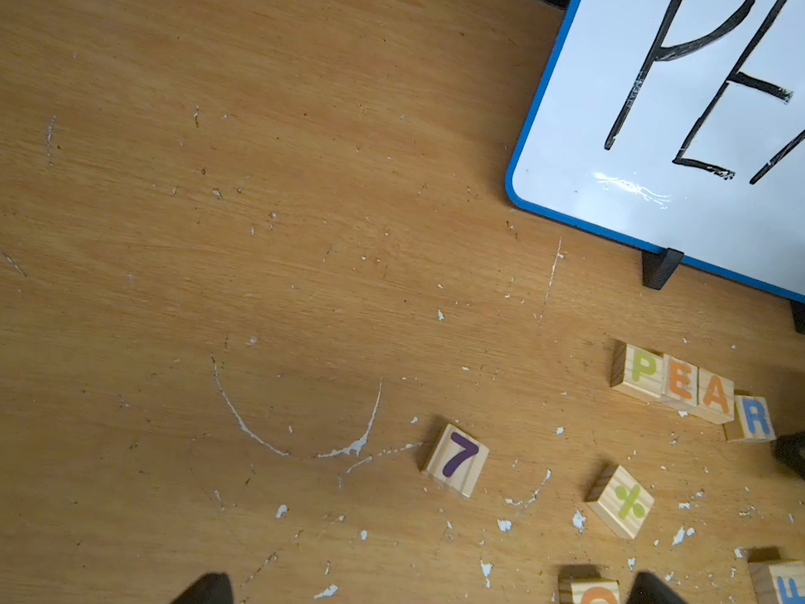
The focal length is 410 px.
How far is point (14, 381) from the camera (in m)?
0.211
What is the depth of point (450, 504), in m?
0.241
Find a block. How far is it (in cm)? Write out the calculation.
Pixel: (618, 501)
Endpoints: (603, 520), (639, 484)
Size in the image = √((639 - 603)² + (520 - 484)²) = 51 px
Actual size ≈ 3.2 cm
Distance = focal length × actual size / size in the image = 410 × 3.2 / 51 = 25.7 cm
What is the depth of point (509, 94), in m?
0.365
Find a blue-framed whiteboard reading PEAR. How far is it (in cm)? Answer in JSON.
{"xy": [760, 132], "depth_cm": 26.8}
